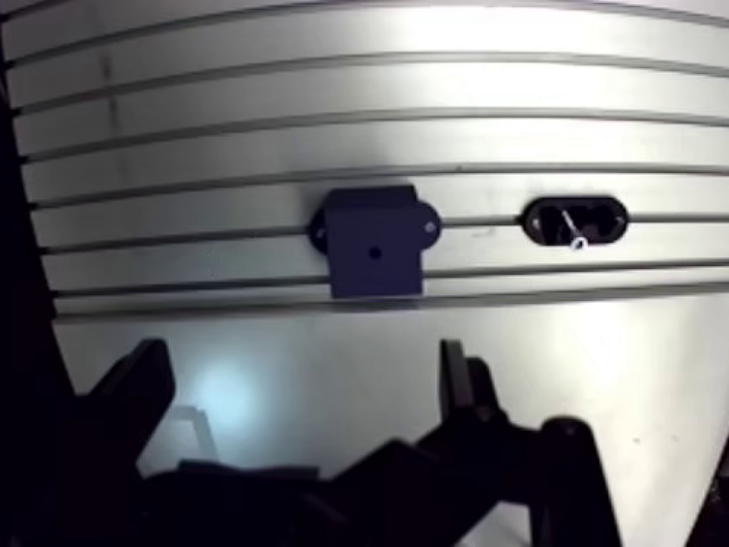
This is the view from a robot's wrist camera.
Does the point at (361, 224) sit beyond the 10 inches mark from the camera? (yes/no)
Yes.

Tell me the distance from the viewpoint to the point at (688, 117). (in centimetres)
45.5 centimetres.

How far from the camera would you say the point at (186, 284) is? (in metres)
0.538 metres.

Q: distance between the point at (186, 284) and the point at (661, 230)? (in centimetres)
47.5 centimetres.

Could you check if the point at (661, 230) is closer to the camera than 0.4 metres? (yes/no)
No.

